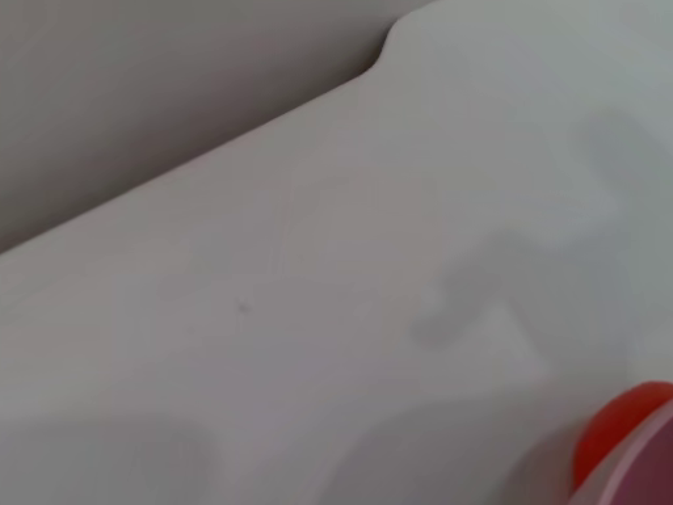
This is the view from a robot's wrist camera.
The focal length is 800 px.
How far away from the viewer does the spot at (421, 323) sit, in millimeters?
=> 349 millimeters or so.
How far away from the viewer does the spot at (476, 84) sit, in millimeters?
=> 449 millimeters or so.
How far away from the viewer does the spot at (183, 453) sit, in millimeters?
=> 298 millimeters or so.
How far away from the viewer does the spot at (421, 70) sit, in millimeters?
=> 450 millimeters or so.
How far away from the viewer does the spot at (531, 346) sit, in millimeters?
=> 351 millimeters or so.
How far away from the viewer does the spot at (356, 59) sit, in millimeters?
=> 470 millimeters or so.
